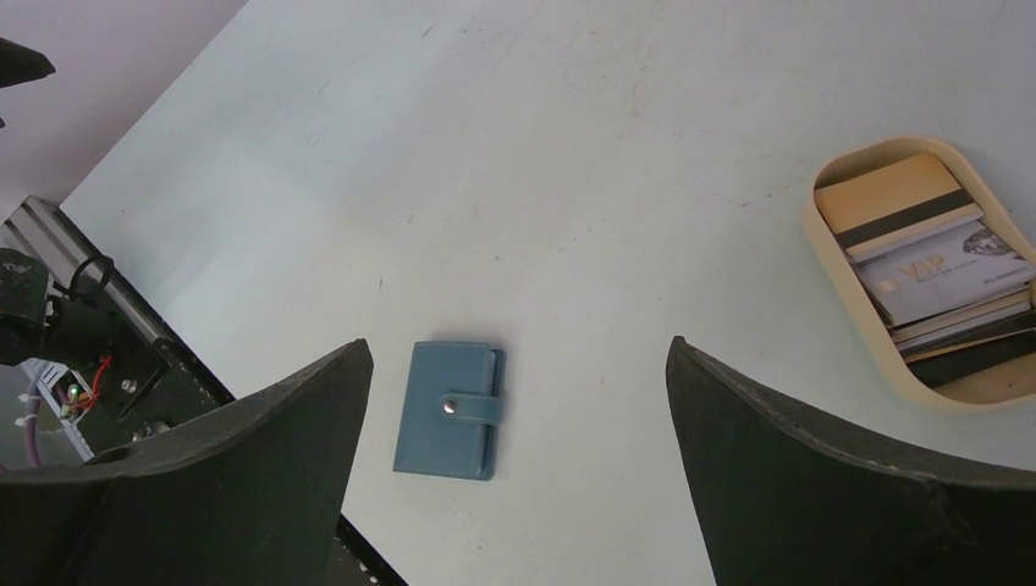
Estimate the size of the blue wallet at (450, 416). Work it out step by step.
True span ~ 10.1 cm
Opposite edges: (442, 475), (461, 343)
Span in pixels = sqrt((461 - 442)**2 + (475 - 343)**2) = 133 px
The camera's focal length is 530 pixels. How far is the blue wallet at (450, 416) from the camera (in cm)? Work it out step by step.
Distance from the camera = focal length * true span / span in pixels = 530 * 10.1 / 133 = 40.2 cm
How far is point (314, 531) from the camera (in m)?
0.108
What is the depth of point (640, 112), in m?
0.489
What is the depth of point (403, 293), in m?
0.486
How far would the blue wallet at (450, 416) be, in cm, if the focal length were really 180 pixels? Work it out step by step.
Distance from the camera = focal length * true span / span in pixels = 180 * 10.1 / 133 = 13.7 cm
